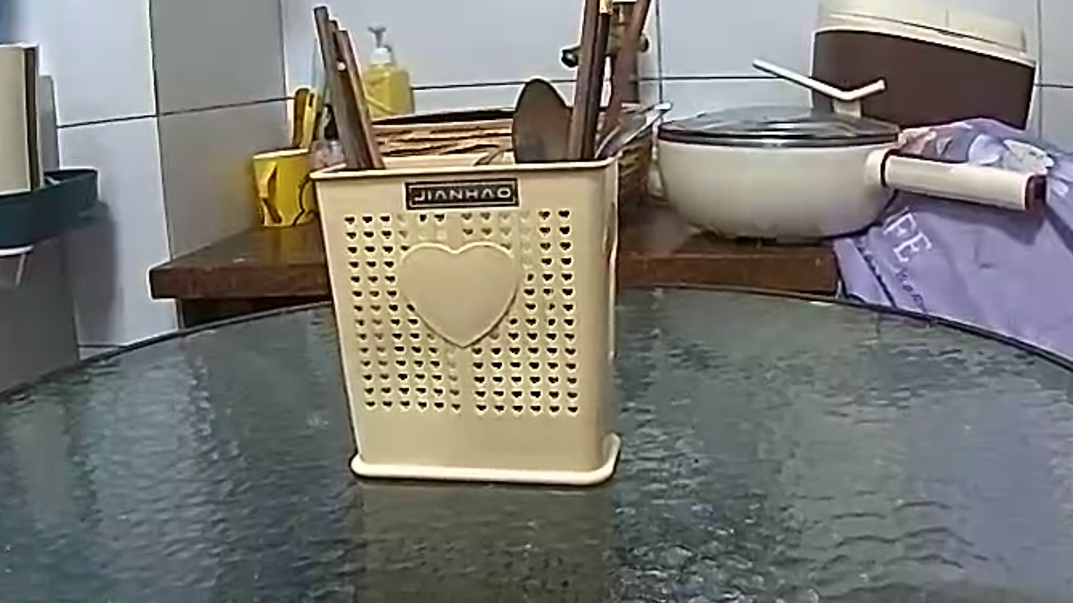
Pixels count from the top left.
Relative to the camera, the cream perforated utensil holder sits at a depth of 46.6 cm.
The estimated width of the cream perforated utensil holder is 13.3 cm.
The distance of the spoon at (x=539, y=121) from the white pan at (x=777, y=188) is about 59.4 cm.
